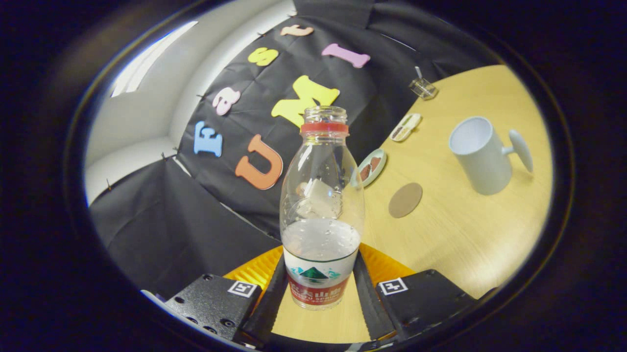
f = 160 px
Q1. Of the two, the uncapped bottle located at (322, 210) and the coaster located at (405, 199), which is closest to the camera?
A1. That would be the uncapped bottle.

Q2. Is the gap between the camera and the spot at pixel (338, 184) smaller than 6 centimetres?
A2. No

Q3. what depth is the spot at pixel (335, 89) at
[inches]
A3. The camera is 30.2 inches from the spot at pixel (335, 89).

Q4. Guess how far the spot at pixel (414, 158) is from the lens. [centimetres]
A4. That's 41.4 centimetres.

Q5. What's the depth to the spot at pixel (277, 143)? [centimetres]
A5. It's roughly 87.8 centimetres from the lens.

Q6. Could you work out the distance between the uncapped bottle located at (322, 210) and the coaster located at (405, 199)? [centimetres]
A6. Just about 32.3 centimetres.

